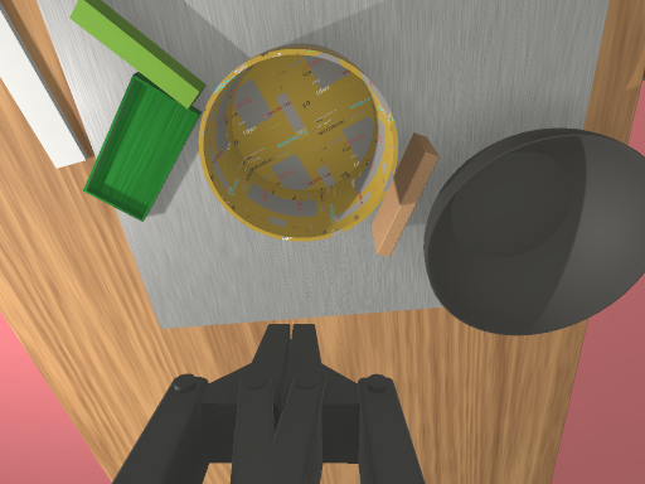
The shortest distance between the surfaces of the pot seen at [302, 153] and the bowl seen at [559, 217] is 1.7 inches.
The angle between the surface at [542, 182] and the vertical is 90°.
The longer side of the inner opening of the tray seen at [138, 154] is 4.1 inches.
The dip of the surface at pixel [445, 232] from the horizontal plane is 44°.
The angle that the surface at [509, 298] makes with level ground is 61°.
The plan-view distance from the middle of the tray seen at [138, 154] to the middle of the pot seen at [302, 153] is 5.1 inches.
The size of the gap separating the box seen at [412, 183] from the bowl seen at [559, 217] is 0.5 inches.
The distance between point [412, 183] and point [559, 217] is 6.1 inches.
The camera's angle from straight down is 31°.
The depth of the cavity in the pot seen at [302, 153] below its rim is 2.7 inches.
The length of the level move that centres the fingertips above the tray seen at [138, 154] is 5.4 inches.
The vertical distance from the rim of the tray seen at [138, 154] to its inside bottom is 0.3 inches.
